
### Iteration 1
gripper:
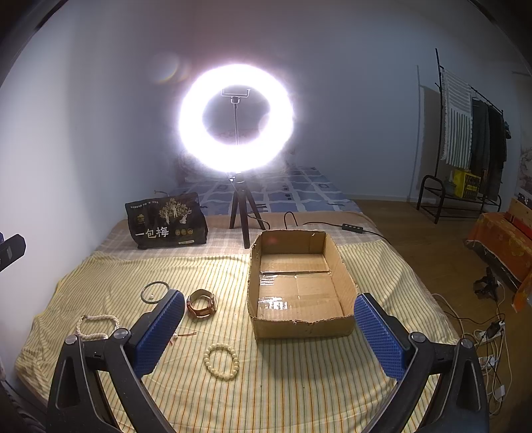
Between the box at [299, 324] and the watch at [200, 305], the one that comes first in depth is the box.

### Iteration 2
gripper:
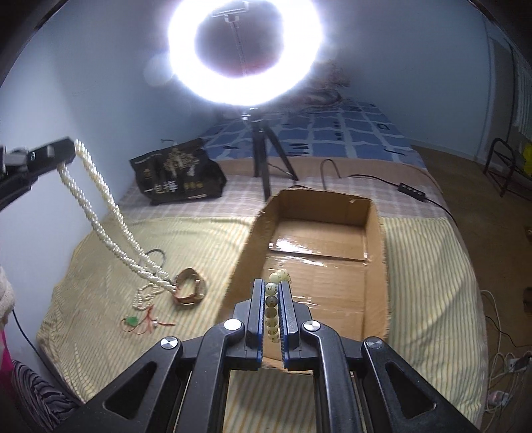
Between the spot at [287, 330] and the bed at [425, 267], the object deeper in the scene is the bed at [425, 267].
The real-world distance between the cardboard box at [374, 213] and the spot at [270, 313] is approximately 9.5in.
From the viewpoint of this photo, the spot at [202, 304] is 11.2in away.

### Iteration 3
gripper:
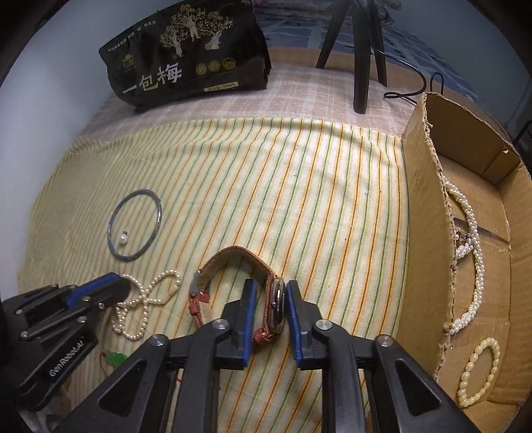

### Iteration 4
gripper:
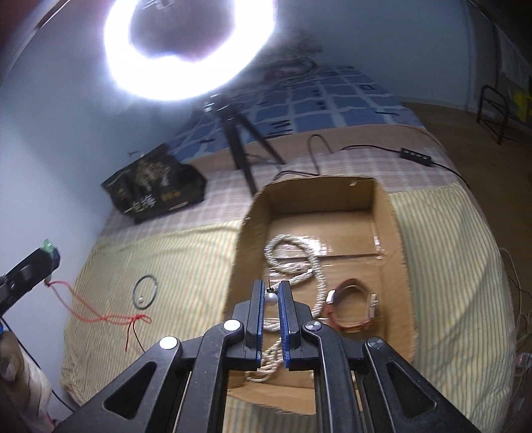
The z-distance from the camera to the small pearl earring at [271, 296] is 4.9in.
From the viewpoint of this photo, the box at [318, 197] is 11.2in away.
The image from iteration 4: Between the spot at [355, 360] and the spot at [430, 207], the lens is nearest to the spot at [355, 360].
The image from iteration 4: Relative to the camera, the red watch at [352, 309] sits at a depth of 8.3in.

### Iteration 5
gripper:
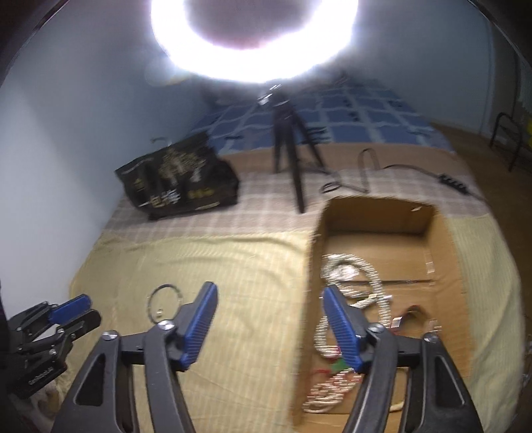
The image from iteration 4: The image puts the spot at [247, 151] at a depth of 19.2in.
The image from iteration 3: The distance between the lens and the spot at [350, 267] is 4.9in.

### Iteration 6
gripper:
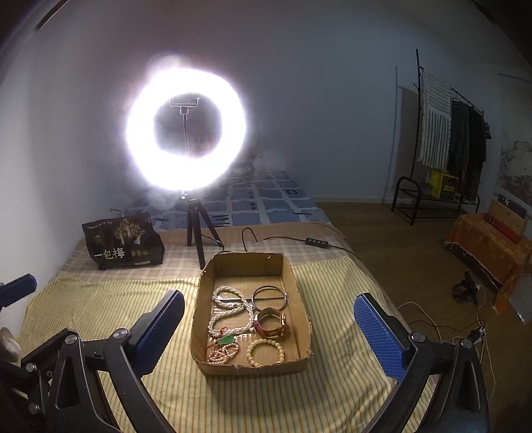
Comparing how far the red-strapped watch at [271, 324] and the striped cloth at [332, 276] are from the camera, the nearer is the red-strapped watch.
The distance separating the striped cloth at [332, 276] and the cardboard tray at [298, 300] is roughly 6.4in.
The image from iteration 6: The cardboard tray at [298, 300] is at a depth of 13.7in.
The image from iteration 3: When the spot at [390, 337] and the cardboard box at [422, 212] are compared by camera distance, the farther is the cardboard box at [422, 212].
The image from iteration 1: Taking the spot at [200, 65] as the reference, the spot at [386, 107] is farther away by 7.7in.
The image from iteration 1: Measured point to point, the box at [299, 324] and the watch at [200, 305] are 8.1in apart.
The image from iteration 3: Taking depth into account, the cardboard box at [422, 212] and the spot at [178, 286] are 6.7in apart.
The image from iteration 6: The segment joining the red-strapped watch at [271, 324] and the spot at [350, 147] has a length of 72.5in.
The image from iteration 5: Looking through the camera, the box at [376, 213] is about 9.7in away.
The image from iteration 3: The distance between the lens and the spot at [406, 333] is 3.4in.
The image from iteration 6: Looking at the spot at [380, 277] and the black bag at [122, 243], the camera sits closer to the black bag at [122, 243].
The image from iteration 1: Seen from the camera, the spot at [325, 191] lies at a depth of 42.3in.
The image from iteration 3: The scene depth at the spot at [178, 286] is 5.3in.
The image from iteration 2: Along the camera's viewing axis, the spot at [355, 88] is 45.0in out.
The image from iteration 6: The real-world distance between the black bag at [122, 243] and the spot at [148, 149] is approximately 10.3in.
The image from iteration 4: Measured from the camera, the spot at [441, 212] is 9.1in away.
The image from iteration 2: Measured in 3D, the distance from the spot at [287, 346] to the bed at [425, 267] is 12.1in.
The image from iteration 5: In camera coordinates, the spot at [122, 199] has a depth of 20.5in.
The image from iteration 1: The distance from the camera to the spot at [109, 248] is 21.2in.
